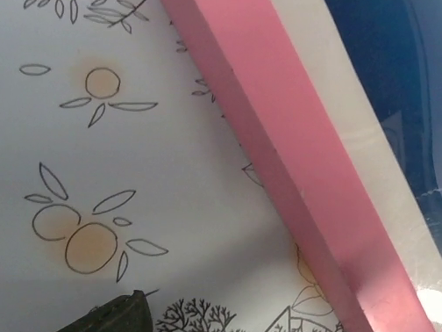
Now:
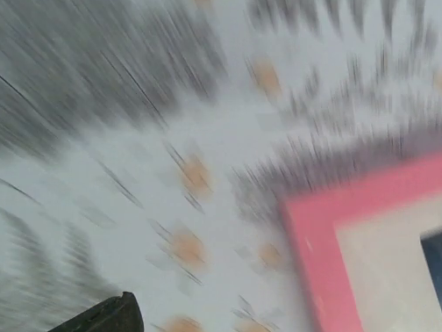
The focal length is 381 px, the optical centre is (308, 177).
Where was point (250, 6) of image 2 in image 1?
out of view
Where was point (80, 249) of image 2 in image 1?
out of view
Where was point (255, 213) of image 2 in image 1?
out of view
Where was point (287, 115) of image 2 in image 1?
out of view
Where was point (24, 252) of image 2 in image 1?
out of view
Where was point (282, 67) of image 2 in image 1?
out of view
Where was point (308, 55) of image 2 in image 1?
out of view
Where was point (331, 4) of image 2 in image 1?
out of view
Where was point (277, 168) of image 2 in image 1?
out of view
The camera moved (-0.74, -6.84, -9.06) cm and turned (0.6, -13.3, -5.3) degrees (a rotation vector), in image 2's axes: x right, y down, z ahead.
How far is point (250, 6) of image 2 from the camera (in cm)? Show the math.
Same point in image 1: out of view, so can't triangulate
Depth by eye ≈ 19.8 cm
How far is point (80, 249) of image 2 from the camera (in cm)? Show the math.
Same point in image 1: out of view, so can't triangulate
Depth by eye ≈ 17.4 cm
